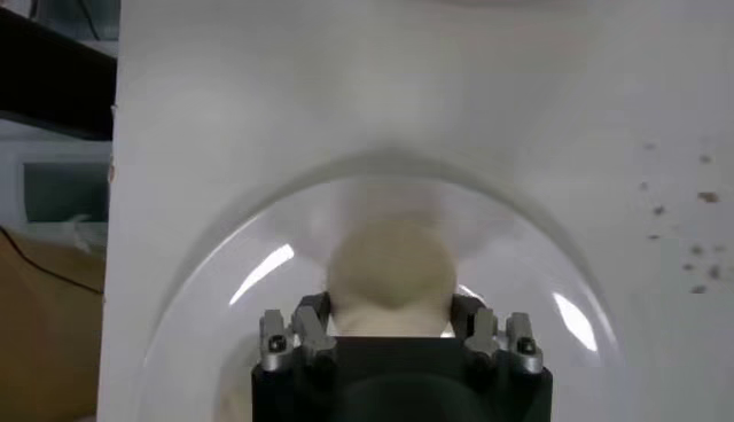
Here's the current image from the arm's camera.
- Let me know the depth of the spot at pixel x=163, y=84. Tell me briefly.
- From where the picture was taken, the spot at pixel x=163, y=84 is about 277 mm away.
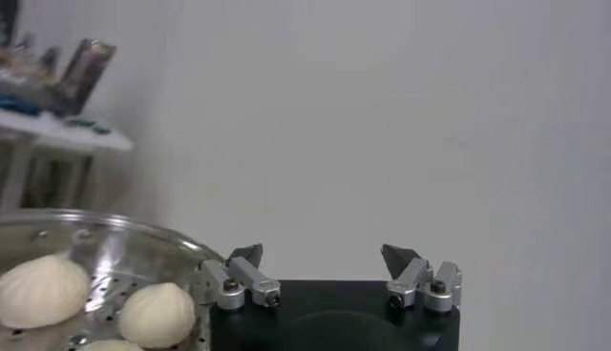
- Let me know the depth of the spot at pixel x=452, y=128. Tell me briefly.
- From where the picture was taken, the spot at pixel x=452, y=128 is about 445 mm away.
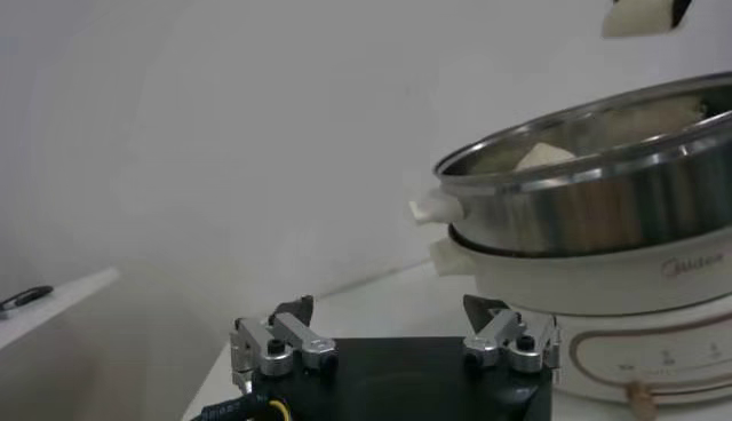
- Let me know the depth of the spot at pixel x=321, y=166. Tell me briefly.
- From where the picture was taken, the spot at pixel x=321, y=166 is about 700 mm away.
